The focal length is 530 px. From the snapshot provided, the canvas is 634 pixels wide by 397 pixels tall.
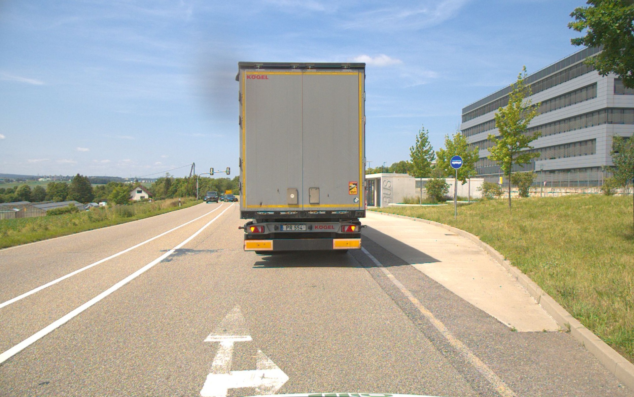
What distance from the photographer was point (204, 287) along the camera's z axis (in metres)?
8.62

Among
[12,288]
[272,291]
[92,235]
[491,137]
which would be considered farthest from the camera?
[491,137]

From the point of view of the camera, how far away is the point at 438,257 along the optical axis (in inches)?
495

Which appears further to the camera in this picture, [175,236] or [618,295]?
[175,236]

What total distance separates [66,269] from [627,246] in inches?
456

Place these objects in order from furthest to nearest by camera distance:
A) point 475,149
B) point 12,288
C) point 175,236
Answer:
point 475,149 > point 175,236 > point 12,288

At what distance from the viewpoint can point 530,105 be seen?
81.9 feet

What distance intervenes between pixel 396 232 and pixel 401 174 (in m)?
29.8

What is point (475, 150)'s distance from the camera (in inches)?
1380

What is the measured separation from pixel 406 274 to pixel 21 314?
20.5 feet

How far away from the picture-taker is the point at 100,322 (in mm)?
6385

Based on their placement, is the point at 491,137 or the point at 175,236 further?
the point at 491,137

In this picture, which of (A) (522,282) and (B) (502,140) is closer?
(A) (522,282)

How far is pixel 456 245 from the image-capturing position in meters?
15.6

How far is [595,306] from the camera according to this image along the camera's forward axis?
247 inches

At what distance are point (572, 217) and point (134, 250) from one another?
13568mm

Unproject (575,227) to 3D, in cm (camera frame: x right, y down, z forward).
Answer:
(692, 84, 1454)

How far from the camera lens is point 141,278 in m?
9.59

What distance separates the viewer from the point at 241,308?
7105 mm

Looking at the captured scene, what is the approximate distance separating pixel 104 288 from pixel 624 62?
40.8 feet

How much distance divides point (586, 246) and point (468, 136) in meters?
24.3

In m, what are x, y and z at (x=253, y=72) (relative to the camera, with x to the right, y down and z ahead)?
(-1.34, -2.28, 10.39)

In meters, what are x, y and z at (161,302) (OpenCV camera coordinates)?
(-2.22, 1.42, 7.39)
